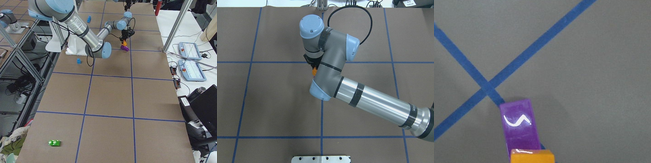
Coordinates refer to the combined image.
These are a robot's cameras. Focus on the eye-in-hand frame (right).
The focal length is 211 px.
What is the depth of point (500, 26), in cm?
22.4
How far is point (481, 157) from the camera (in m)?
0.227
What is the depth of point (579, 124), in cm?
22.9
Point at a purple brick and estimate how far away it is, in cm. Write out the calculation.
Location: (519, 129)
Endpoints: (503, 130), (535, 124)
Apparent size = √((535 − 503)² + (130 − 124)²) = 33 px
Actual size ≈ 3.0 cm
Distance from the camera = focal length × actual size ÷ apparent size = 211 × 3.0 ÷ 33 = 19.2 cm
